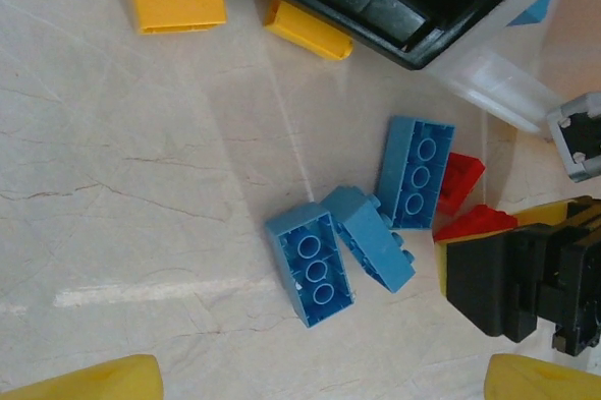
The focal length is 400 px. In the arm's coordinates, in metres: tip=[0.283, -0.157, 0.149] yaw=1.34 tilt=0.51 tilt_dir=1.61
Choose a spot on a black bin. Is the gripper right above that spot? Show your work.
Black bin: pixel (403, 24)
Going straight down, the gripper lands at: (197, 222)
Error right in the image ≈ 0.089 m
Error up in the image ≈ 0.091 m
Image right, in the arm's axes = (cos(yaw), sin(yaw)) = (cos(1.34), sin(1.34)) = (0.229, 0.973)
Image up, in the arm's axes = (-sin(yaw), cos(yaw)) = (-0.973, 0.229)
Move = error right * image right + error up * image up = 0.089 * (0.229, 0.973) + 0.091 * (-0.973, 0.229) = (-0.068, 0.107) m
Goal = tip + move = (0.283, -0.157) + (-0.068, 0.107) = (0.215, -0.050) m
Distance to move = sqrt((-0.068)^2 + 0.107^2) = 0.127 m
Lined up (within 0.02 m)? 0.127 >= 0.02, so no
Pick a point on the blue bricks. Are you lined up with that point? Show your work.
Blue bricks: pixel (347, 233)
Going straight down, the gripper lands at: (197, 222)
Error right in the image ≈ 0.072 m
Error up in the image ≈ -0.011 m
Image right, in the arm's axes = (cos(yaw), sin(yaw)) = (cos(1.34), sin(1.34)) = (0.229, 0.973)
Image up, in the arm's axes = (-sin(yaw), cos(yaw)) = (-0.973, 0.229)
Move = error right * image right + error up * image up = 0.072 * (0.229, 0.973) + (-0.011) * (-0.973, 0.229) = (0.027, 0.068) m
Goal = tip + move = (0.283, -0.157) + (0.027, 0.068) = (0.310, -0.089) m
Distance to move = sqrt(0.027^2 + 0.068^2) = 0.073 m
Lined up (within 0.02 m)? 0.073 >= 0.02, so no
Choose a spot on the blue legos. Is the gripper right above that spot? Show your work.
Blue legos: pixel (310, 269)
Going straight down, the gripper lands at: (197, 222)
Error right in the image ≈ 0.053 m
Error up in the image ≈ -0.031 m
Image right, in the arm's axes = (cos(yaw), sin(yaw)) = (cos(1.34), sin(1.34)) = (0.229, 0.973)
Image up, in the arm's axes = (-sin(yaw), cos(yaw)) = (-0.973, 0.229)
Move = error right * image right + error up * image up = 0.053 * (0.229, 0.973) + (-0.031) * (-0.973, 0.229) = (0.042, 0.044) m
Goal = tip + move = (0.283, -0.157) + (0.042, 0.044) = (0.325, -0.113) m
Distance to move = sqrt(0.042^2 + 0.044^2) = 0.061 m
Lined up (within 0.02 m)? 0.061 >= 0.02, so no
